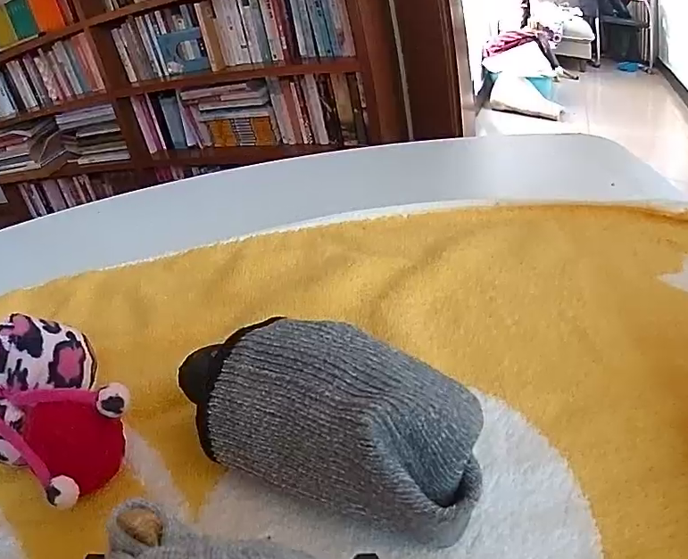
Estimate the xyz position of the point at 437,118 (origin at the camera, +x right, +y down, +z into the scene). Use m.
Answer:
(0.273, -0.461, 1.489)

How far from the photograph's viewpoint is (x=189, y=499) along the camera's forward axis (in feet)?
0.583

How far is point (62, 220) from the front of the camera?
46.8cm

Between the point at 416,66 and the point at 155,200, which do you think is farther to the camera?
the point at 416,66

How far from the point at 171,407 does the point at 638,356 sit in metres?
0.208

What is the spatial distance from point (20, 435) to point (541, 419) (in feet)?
0.650

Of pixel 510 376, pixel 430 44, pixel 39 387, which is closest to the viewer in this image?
pixel 39 387

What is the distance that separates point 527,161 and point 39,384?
379 millimetres

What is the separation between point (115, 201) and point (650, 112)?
3368mm

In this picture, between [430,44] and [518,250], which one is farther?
[430,44]

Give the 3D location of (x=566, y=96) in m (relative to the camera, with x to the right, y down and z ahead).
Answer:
(1.364, -1.167, 3.021)

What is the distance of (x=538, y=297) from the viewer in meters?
0.260

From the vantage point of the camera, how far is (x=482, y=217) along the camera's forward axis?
333mm

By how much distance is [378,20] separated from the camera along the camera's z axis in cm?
126.4

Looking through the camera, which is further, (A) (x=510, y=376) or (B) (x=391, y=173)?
(B) (x=391, y=173)

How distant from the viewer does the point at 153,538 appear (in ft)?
0.307

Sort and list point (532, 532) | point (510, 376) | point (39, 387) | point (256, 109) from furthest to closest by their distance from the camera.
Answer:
point (256, 109) → point (510, 376) → point (39, 387) → point (532, 532)

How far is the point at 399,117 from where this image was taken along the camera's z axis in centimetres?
144.0

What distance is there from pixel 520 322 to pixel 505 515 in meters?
0.104

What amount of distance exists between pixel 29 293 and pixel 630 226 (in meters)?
0.397

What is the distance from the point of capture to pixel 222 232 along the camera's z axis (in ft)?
1.218

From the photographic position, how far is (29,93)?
1.706 m

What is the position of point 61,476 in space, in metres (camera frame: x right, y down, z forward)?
(-0.096, 0.064, 0.159)
